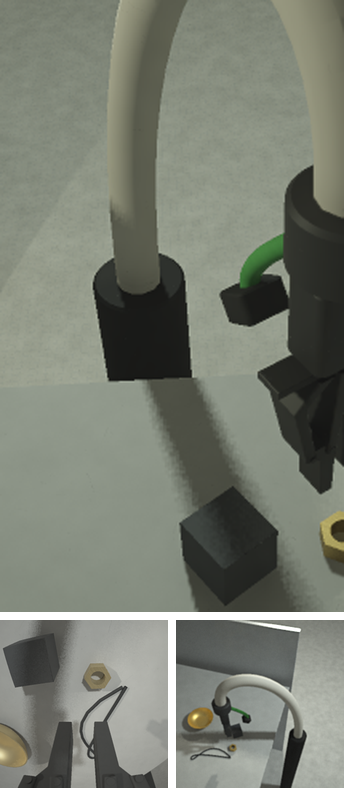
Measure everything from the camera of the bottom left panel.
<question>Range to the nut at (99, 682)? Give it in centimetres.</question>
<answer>19.9 centimetres.</answer>
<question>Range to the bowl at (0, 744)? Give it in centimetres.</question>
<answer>28.9 centimetres.</answer>
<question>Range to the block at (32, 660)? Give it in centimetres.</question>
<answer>13.8 centimetres.</answer>
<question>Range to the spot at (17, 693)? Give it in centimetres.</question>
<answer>21.6 centimetres.</answer>
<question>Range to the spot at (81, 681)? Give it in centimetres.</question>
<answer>20.8 centimetres.</answer>
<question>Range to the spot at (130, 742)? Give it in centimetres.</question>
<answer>29.0 centimetres.</answer>
